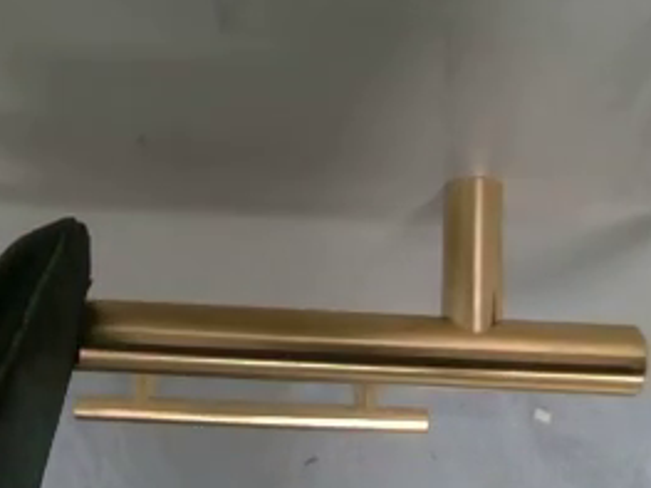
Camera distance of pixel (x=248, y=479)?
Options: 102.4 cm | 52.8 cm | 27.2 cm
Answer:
52.8 cm
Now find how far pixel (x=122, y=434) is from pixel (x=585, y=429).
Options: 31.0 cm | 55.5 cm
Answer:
31.0 cm
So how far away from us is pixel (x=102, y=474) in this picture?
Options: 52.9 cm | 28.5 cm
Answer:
52.9 cm
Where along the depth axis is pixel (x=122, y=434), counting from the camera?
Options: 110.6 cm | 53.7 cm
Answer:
53.7 cm
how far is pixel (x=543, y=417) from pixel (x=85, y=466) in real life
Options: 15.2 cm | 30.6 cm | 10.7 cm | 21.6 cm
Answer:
30.6 cm
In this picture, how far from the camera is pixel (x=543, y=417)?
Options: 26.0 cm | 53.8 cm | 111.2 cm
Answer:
53.8 cm
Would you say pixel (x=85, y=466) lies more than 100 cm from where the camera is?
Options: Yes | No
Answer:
No
